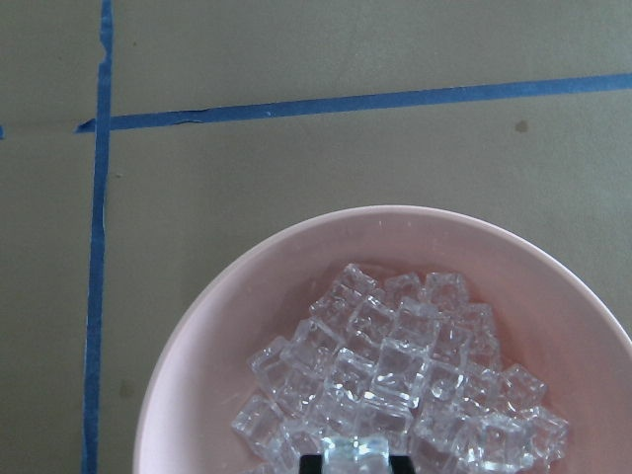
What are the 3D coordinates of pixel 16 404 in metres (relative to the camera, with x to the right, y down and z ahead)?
(-0.189, 0.106, 0.286)

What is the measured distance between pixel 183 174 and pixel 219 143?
0.032 metres

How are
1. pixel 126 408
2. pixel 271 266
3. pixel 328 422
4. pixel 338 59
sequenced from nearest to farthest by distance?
1. pixel 271 266
2. pixel 328 422
3. pixel 126 408
4. pixel 338 59

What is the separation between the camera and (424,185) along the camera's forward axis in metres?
0.291

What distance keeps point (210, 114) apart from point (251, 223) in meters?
0.081

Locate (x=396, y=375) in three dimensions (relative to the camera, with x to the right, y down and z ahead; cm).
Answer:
(3.9, 6.9, 22.5)

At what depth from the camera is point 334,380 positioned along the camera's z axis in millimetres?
228

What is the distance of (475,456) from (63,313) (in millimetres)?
256

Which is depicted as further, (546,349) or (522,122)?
(522,122)

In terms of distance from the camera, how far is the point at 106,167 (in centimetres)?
30.8

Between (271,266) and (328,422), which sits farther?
(328,422)

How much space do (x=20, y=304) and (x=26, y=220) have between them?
0.183ft

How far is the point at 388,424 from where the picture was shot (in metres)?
0.219

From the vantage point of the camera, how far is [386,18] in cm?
31.1

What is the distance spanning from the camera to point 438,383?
0.224 meters

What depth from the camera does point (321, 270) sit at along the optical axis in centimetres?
23.5

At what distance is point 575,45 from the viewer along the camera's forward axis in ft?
0.980

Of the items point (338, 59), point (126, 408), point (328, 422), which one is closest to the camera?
point (328, 422)

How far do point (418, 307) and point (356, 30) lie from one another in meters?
0.195

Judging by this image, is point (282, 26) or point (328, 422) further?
point (282, 26)

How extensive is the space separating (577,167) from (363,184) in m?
0.133

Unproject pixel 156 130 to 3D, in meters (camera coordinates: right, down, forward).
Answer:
(-0.109, -0.071, 0.310)

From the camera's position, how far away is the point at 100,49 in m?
0.323
